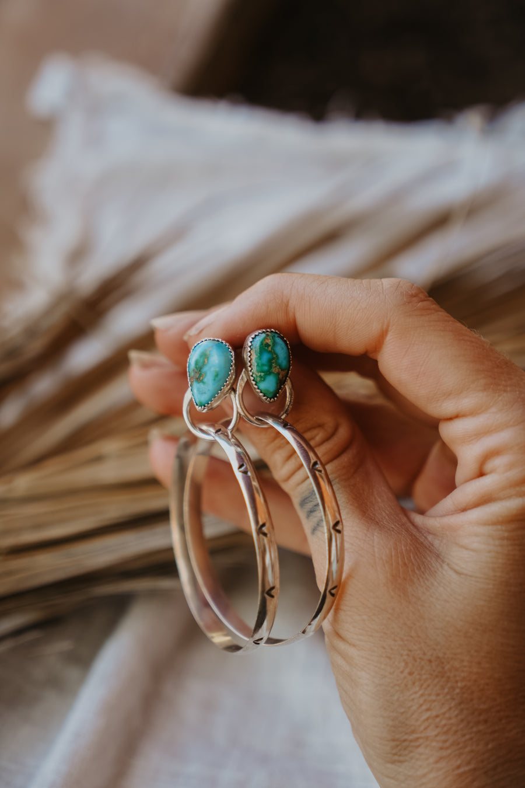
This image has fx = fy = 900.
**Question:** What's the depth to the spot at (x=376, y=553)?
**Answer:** About 17.3 cm from the camera.

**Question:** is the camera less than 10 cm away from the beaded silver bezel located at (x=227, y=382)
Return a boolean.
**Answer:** false

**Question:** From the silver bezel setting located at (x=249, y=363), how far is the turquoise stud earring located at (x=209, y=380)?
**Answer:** About 0.9 cm apart.

